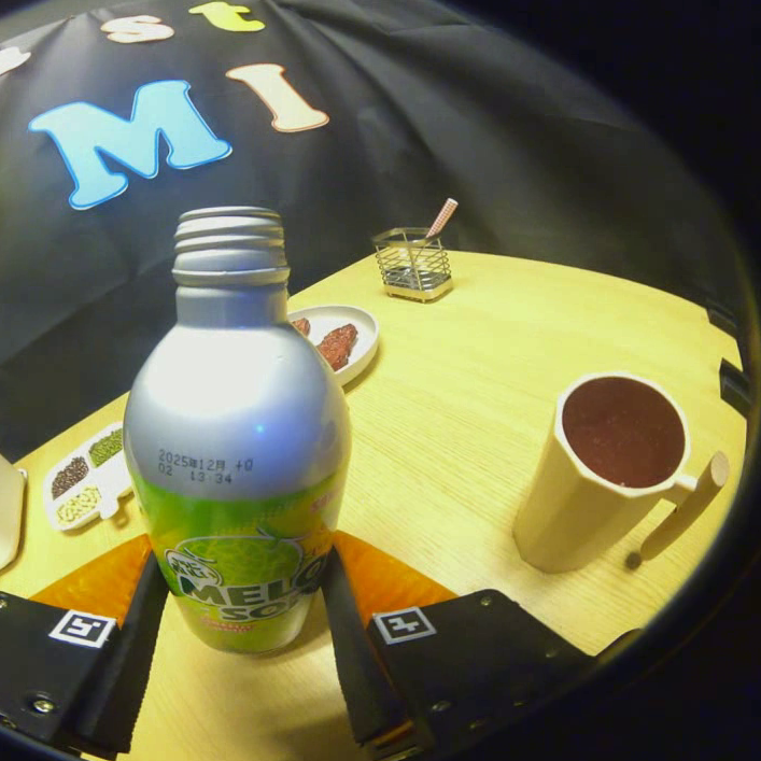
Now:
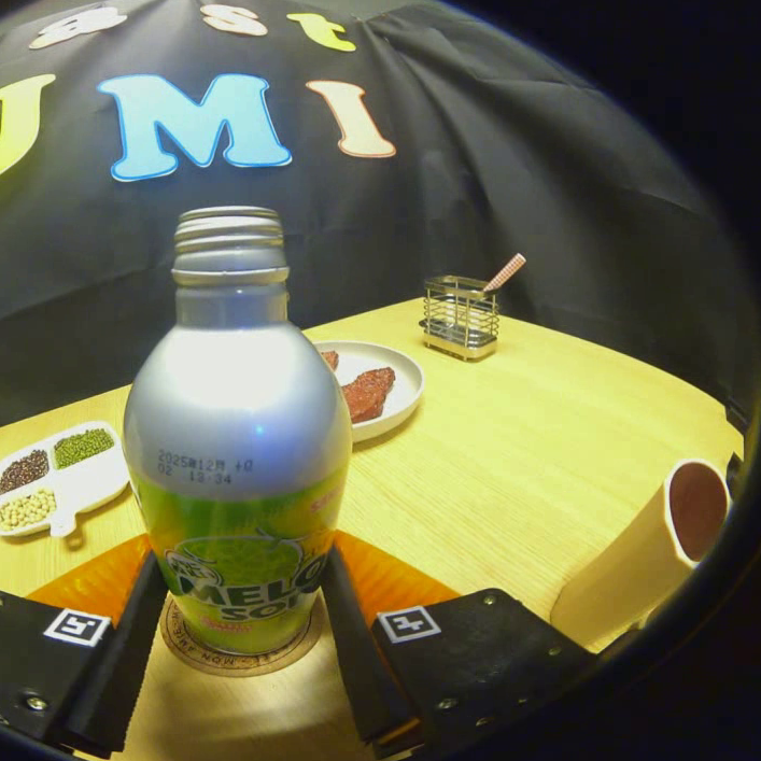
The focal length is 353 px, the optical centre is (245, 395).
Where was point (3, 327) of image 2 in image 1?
[17, 360]
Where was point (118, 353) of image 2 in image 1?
[127, 359]
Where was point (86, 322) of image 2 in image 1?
[88, 339]
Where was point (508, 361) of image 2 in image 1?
[466, 295]
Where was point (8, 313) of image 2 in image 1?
[17, 348]
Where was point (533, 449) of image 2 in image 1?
[488, 377]
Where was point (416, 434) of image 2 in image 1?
[377, 378]
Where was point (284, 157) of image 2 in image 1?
[224, 149]
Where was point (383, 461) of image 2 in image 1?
[351, 408]
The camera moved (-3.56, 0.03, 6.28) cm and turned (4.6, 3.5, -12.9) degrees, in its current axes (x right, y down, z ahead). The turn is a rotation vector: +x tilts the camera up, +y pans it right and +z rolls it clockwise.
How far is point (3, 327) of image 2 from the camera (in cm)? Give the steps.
In image 1: (17, 360)
Lens distortion: too large to triangulate
Depth ≈ 43.4 cm
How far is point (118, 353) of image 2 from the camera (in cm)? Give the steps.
In image 1: (127, 359)
Lens distortion: too large to triangulate
Depth ≈ 52.7 cm
